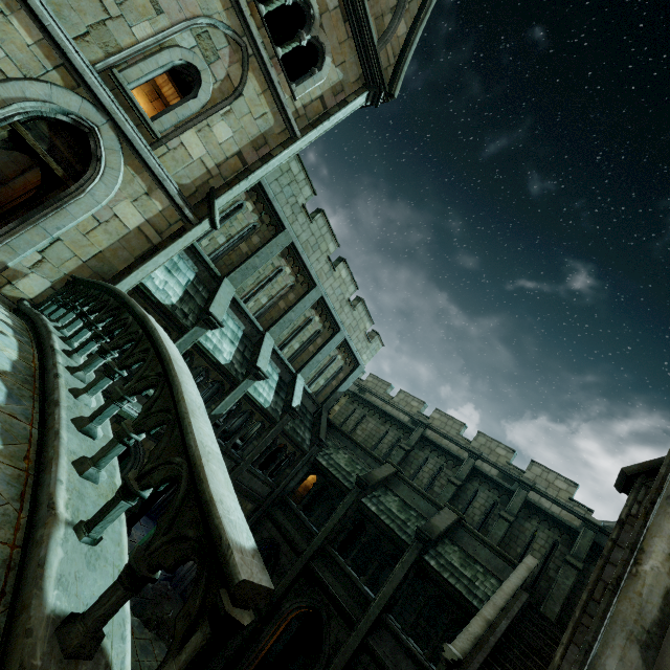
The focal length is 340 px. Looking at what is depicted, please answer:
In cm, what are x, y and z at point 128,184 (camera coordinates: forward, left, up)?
(836, 516, 375)

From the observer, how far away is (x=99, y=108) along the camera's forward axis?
758cm

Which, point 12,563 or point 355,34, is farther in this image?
point 355,34

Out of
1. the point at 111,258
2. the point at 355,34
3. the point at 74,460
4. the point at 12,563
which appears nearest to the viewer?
the point at 12,563

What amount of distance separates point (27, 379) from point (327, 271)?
1349cm

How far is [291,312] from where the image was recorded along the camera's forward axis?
52.2 feet

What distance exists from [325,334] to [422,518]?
9.95 m

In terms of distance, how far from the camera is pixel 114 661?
7.05 feet

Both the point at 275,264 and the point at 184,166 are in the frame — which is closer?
the point at 184,166

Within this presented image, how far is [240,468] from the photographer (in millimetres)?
15094

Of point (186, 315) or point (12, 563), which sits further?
point (186, 315)

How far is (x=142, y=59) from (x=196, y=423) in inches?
380

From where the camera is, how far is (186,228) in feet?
31.0

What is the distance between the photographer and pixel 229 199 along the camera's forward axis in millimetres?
10336

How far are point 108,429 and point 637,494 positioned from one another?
885 centimetres

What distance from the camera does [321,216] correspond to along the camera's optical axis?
15.4m

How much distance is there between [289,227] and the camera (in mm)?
14453

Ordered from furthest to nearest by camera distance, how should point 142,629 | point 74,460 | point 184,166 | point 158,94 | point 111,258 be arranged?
point 158,94
point 142,629
point 184,166
point 111,258
point 74,460

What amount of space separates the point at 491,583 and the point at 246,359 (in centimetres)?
1294

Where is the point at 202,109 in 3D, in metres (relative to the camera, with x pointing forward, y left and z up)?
(9.16, 3.62, 6.17)

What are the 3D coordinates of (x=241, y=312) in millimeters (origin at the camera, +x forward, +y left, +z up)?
(14406, 4029, 968)

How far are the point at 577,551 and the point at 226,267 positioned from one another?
19.5 m

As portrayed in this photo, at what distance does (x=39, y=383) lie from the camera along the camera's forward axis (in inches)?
167
